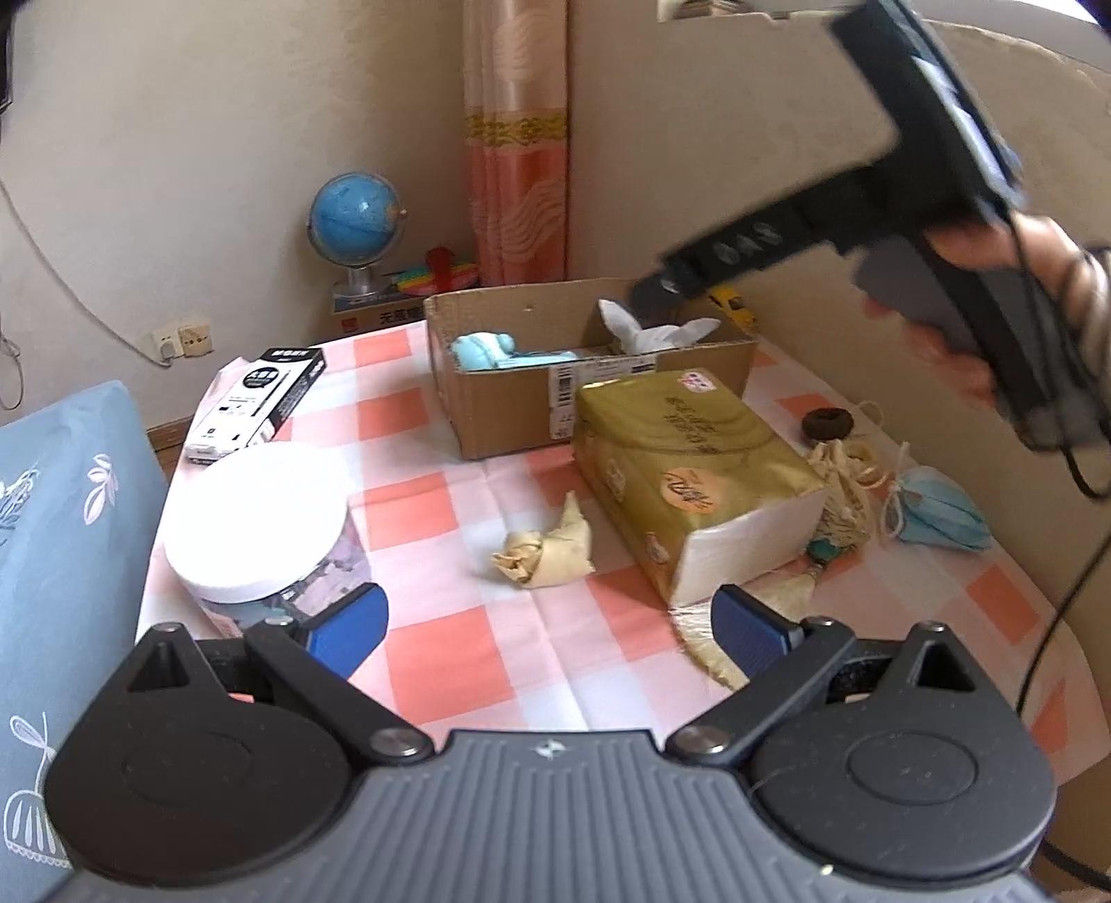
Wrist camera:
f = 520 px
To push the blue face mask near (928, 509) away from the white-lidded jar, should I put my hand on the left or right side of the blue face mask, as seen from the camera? Left
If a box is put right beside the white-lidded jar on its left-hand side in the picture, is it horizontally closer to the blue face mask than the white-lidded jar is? No
